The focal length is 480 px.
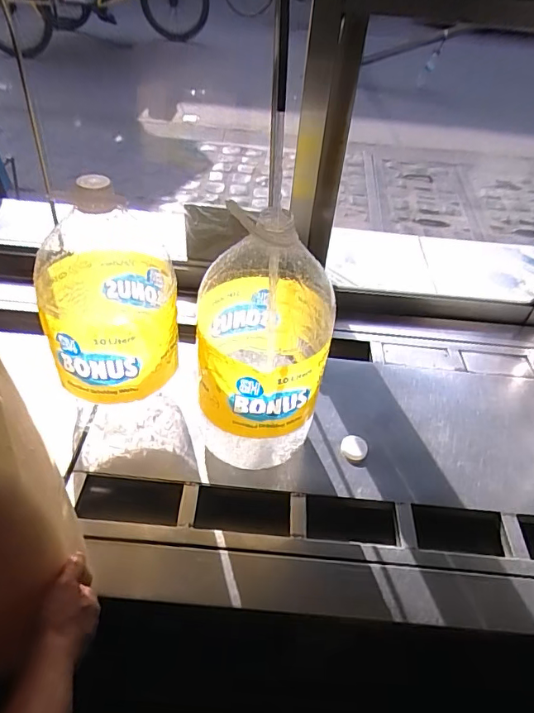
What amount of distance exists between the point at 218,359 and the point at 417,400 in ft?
1.695

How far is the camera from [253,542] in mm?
742

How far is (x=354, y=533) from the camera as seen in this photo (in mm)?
784

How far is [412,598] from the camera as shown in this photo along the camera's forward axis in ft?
2.307

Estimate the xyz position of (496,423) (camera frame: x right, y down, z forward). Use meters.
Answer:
(0.469, 0.136, 0.984)

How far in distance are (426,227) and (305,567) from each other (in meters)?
2.398

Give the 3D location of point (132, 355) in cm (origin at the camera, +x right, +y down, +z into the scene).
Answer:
(-19.5, -0.2, 69.9)

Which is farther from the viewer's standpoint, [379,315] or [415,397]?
[379,315]

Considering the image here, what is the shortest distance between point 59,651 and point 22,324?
0.848 m

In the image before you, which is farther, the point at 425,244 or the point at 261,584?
the point at 425,244

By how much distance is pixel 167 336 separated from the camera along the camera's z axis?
2.451 ft

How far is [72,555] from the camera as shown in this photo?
0.535 metres

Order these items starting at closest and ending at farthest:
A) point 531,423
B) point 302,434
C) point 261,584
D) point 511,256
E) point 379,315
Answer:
1. point 261,584
2. point 302,434
3. point 531,423
4. point 379,315
5. point 511,256

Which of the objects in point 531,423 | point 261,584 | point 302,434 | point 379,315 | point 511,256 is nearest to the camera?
point 261,584

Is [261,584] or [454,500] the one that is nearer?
[261,584]

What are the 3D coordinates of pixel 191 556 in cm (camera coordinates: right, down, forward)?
(-11.3, 29.9, 72.1)

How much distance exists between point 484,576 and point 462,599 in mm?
57

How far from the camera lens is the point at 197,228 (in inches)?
44.09

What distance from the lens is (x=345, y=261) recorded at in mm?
1396

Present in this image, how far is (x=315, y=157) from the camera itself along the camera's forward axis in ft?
3.582

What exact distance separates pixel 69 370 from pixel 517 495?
0.788 m

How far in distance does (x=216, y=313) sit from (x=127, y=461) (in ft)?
0.972

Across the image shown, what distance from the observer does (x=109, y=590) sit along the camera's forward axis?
67.8cm
